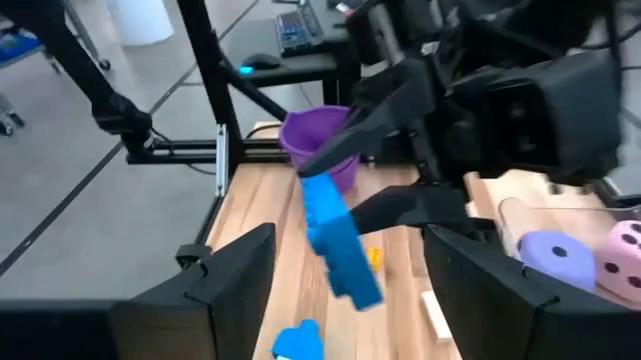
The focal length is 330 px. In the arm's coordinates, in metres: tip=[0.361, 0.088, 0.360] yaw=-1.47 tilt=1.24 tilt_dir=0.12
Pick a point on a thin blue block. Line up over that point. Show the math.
Thin blue block: pixel (333, 233)
Where the gripper would land: (352, 236)
Offset right in the image ~ -0.006 m
Offset up in the image ~ -0.008 m
Image right, in the arm's axes = (cos(yaw), sin(yaw)) = (cos(-1.47), sin(-1.47)) = (0.101, -0.995)
Image up, in the arm's axes = (-sin(yaw), cos(yaw)) = (0.995, 0.101)
Move = offset right * image right + offset up * image up = -0.006 * (0.101, -0.995) + (-0.008) * (0.995, 0.101) = (-0.009, 0.005) m
Goal = tip + move = (0.361, 0.088) + (-0.009, 0.005) = (0.352, 0.093) m
Length of the move = sqrt((-0.009)**2 + 0.005**2) = 0.010 m
Lined up already (within 0.02 m)? 0.010 < 0.02, so yes
